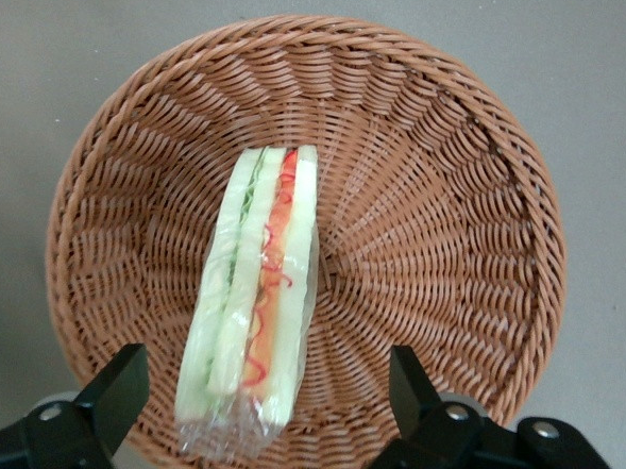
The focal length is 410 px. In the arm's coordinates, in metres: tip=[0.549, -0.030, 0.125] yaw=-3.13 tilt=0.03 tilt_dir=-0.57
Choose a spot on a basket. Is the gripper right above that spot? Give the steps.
Basket: at (443, 171)
Going straight down, the gripper lands at: (274, 339)
Offset right in the image ≈ 0.101 m
Offset up in the image ≈ 0.067 m
Image right, in the arm's axes = (cos(yaw), sin(yaw)) = (cos(-3.13), sin(-3.13)) = (-1.000, -0.012)
Image up, in the arm's axes = (-sin(yaw), cos(yaw)) = (0.012, -1.000)
Move = offset right * image right + offset up * image up = 0.101 * (-1.000, -0.012) + 0.067 * (0.012, -1.000) = (-0.100, -0.068) m
New position = tip + move = (0.549, -0.030) + (-0.100, -0.068) = (0.449, -0.098) m
Length of the move = sqrt((-0.100)^2 + (-0.068)^2) = 0.121 m
Lined up (within 0.02 m)? 0.121 >= 0.02, so no
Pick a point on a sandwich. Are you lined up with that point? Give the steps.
Sandwich: at (252, 299)
Going straight down, the gripper lands at: (274, 339)
Offset right in the image ≈ -0.011 m
Offset up in the image ≈ 0.014 m
Image right, in the arm's axes = (cos(yaw), sin(yaw)) = (cos(-3.13), sin(-3.13)) = (-1.000, -0.012)
Image up, in the arm's axes = (-sin(yaw), cos(yaw)) = (0.012, -1.000)
Move = offset right * image right + offset up * image up = -0.011 * (-1.000, -0.012) + 0.014 * (0.012, -1.000) = (0.011, -0.014) m
New position = tip + move = (0.549, -0.030) + (0.011, -0.014) = (0.560, -0.044) m
Length of the move = sqrt(0.011^2 + (-0.014)^2) = 0.018 m
Lined up (within 0.02 m)? 0.018 < 0.02, so yes
